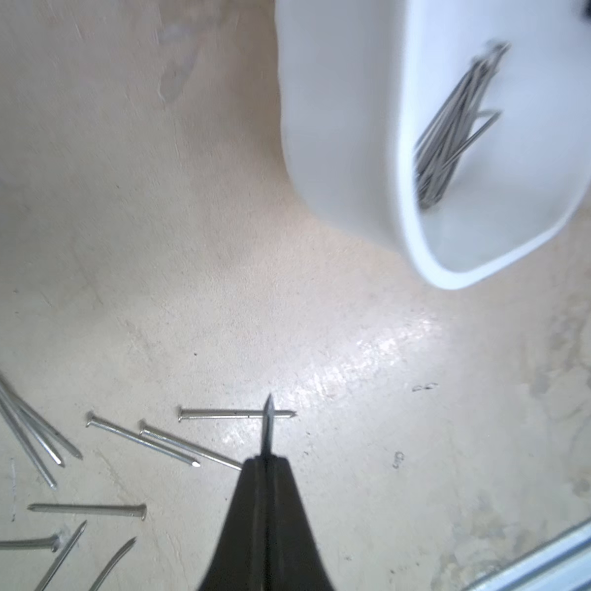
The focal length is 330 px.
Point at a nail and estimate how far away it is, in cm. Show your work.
Position in the image: (95, 421)
Endpoints: (86, 417), (196, 467)
Apparent size = √((196 − 86)² + (467 − 417)²) = 121 px
Actual size ≈ 7.3 cm
Distance from the camera = focal length × actual size ÷ apparent size = 330 × 7.3 ÷ 121 = 19.9 cm
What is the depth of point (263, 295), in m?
0.197
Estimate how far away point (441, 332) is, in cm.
20.7
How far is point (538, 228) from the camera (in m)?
0.155
